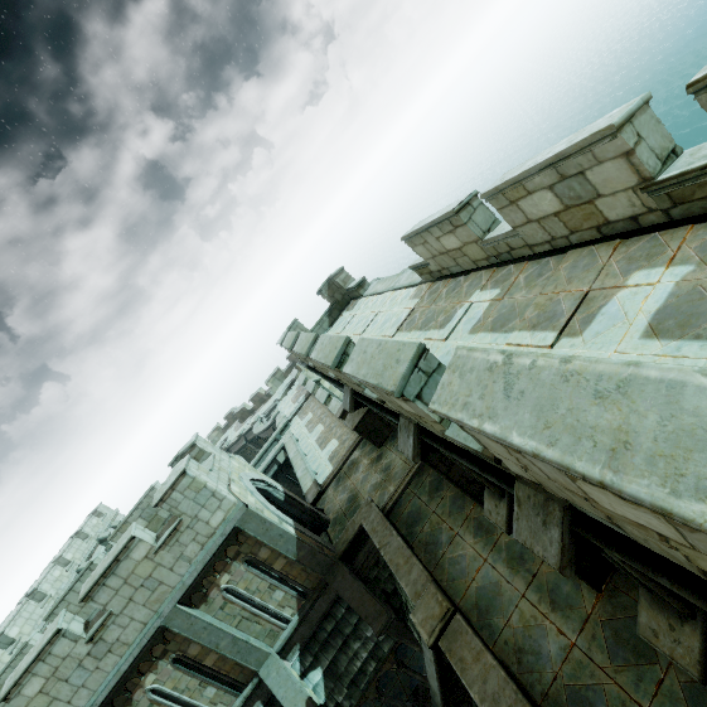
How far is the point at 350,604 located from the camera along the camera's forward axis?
1247cm

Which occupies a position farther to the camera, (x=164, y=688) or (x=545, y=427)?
(x=164, y=688)

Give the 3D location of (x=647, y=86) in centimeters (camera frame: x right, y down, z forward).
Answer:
(5739, -5220, 7427)

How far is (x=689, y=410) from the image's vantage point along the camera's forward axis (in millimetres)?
1609

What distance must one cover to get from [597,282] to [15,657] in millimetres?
19784

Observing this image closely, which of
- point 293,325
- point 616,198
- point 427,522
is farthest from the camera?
point 293,325

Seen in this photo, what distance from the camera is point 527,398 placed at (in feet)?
8.12

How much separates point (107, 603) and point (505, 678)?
1026 cm

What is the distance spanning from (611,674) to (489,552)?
3.34 metres

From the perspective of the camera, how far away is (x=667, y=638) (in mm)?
3971

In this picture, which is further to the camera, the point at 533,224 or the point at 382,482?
the point at 382,482

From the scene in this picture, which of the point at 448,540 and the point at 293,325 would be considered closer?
the point at 448,540

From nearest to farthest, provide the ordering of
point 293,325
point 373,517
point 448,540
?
point 448,540 < point 373,517 < point 293,325

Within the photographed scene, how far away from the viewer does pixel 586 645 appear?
6779 mm

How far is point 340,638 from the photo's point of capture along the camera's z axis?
12.8m

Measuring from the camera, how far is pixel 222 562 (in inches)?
486

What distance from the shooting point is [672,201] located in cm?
414

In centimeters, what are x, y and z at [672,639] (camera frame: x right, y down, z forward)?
(315, 281, 392)

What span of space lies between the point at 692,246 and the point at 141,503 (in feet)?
54.0

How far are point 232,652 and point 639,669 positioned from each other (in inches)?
426

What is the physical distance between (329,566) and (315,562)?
0.49 metres

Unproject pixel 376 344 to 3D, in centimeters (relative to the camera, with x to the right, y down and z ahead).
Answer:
(33, -13, 553)

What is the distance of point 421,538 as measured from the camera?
11.7 m
